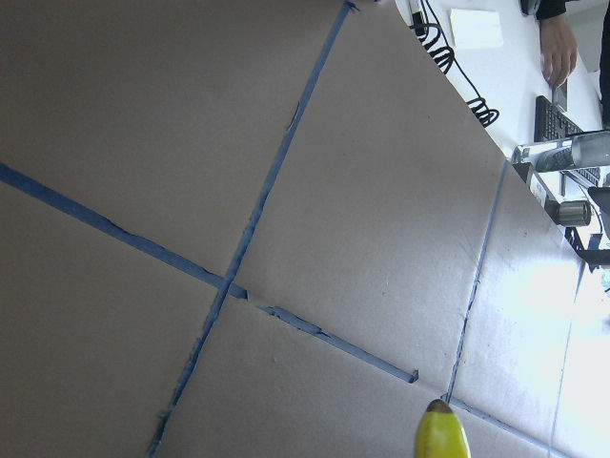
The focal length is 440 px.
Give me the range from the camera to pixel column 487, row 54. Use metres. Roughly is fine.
That's 0.90 m.

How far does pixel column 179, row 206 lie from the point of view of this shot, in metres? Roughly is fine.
Its depth is about 0.35 m.

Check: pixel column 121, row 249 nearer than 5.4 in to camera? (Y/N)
N

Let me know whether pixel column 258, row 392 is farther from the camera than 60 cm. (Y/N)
N

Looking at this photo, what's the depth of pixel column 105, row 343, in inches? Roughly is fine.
12 in, roughly.

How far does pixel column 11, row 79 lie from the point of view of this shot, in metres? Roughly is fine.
Somewhere near 0.28 m.

